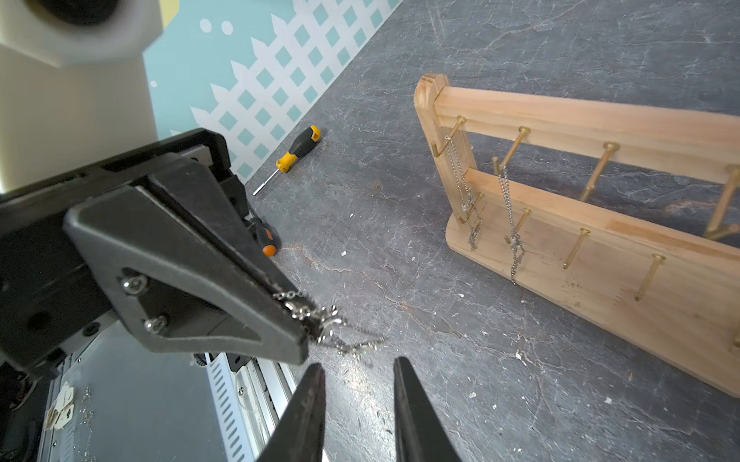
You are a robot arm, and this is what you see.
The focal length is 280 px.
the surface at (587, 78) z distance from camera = 351 millimetres
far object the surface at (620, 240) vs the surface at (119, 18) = the surface at (620, 240)
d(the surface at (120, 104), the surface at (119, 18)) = 43 millimetres
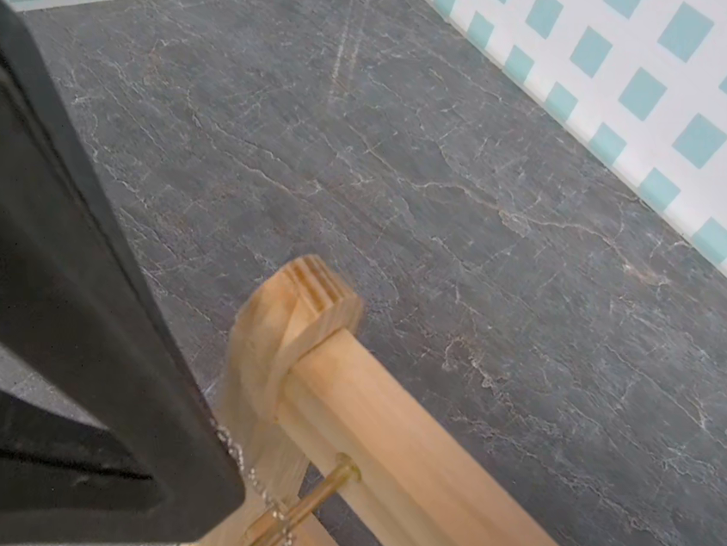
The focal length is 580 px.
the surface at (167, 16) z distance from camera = 529 millimetres
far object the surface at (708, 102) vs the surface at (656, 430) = the surface at (708, 102)
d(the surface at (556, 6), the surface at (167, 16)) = 363 millimetres
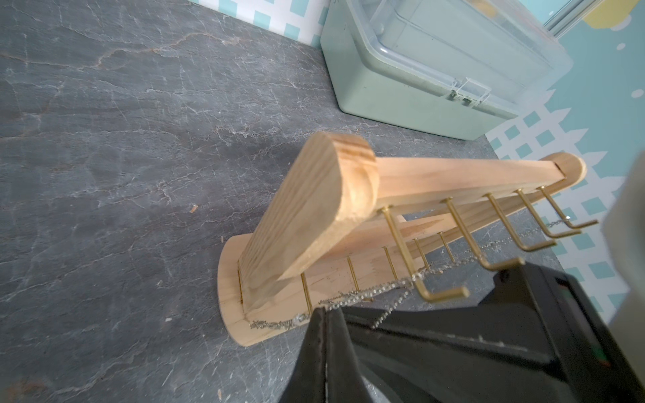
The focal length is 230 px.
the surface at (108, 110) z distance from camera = 225 millimetres
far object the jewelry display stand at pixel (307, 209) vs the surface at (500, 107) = the surface at (500, 107)
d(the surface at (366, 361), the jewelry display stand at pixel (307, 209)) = 74 millimetres
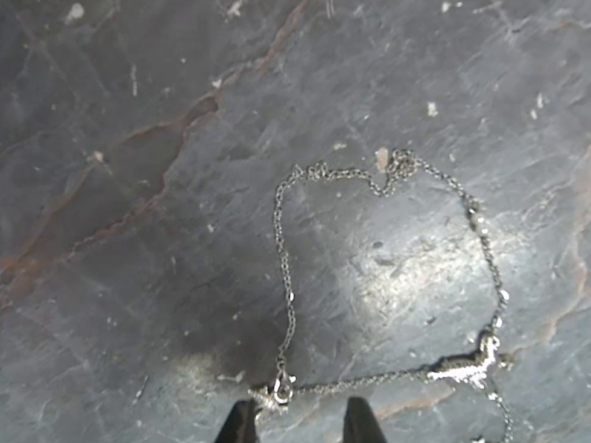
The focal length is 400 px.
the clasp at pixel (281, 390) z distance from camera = 125 millimetres
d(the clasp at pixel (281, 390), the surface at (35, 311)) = 73 millimetres
